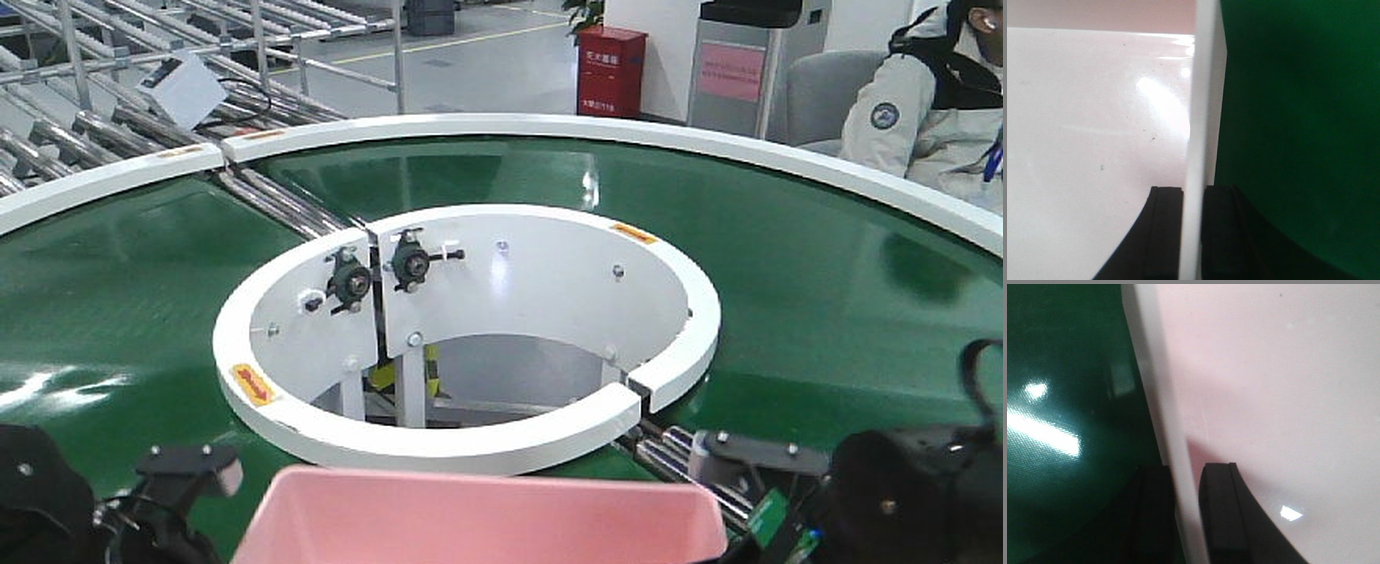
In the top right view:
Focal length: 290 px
The photo places the pink bin located at 1095,116 at a depth of 191 millimeters.
The vector from the pink bin located at 1095,116 to the point at 1192,191 has a length of 118 millimeters.
Taking depth into account, the point at 1104,12 and the point at 1301,68 are 129 millimeters apart.
The distance between the lens and the point at 1104,12 is 170 millimeters.
A string stretched from the point at 1281,24 to the point at 1263,265 would measure 168 millimeters.
